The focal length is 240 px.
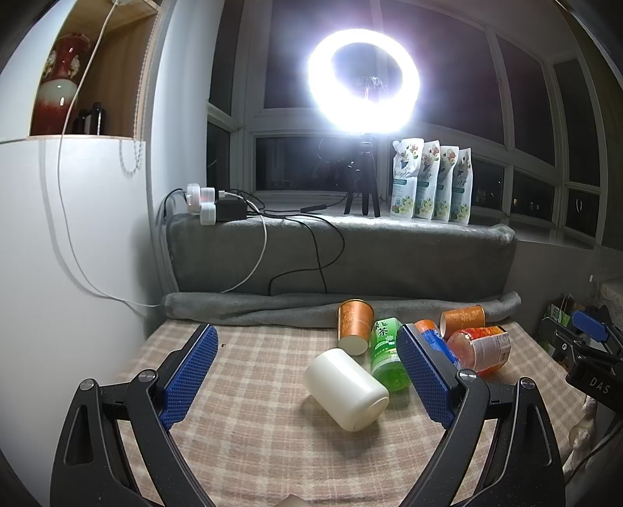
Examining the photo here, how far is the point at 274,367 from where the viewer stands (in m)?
0.352

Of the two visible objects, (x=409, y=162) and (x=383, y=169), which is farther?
(x=383, y=169)

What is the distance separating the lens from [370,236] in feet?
1.471

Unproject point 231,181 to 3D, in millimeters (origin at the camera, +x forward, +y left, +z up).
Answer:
(1109, 374, 387)

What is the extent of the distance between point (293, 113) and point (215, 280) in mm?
948

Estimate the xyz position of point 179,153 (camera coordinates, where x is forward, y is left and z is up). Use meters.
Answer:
(0.536, 0.345, 0.288)

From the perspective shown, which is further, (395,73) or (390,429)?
(395,73)

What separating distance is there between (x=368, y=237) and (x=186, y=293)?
391 millimetres

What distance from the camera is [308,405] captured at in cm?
28.3

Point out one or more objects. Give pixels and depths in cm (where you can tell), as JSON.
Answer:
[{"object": "white cabinet", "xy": [58, 273]}, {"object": "checked cloth", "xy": [253, 429], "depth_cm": 23.8}, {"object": "white cup", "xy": [345, 389], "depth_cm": 23.8}]

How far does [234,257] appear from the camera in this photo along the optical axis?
0.474 meters

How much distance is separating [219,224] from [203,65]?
58.5 centimetres

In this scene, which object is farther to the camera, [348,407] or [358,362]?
[358,362]

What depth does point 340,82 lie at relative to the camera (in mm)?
445

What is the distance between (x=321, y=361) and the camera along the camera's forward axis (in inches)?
11.01

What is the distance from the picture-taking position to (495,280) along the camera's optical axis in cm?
46.4

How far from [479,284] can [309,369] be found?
1.511ft

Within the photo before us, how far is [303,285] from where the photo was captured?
0.483m
